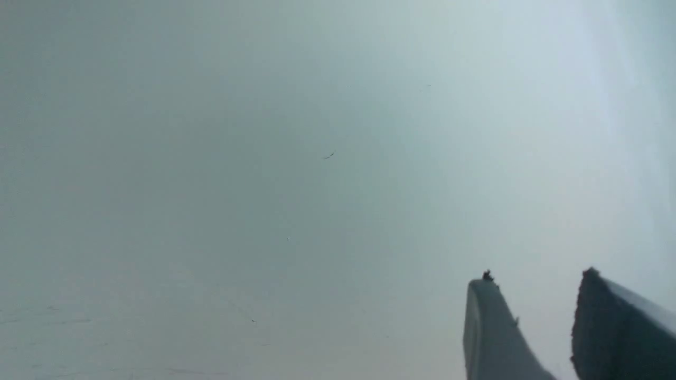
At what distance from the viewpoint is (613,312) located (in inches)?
3.64

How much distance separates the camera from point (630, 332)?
0.087 metres

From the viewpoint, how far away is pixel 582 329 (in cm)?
10.5

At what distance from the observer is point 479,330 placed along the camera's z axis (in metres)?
0.089

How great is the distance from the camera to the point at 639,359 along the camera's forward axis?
0.083 metres
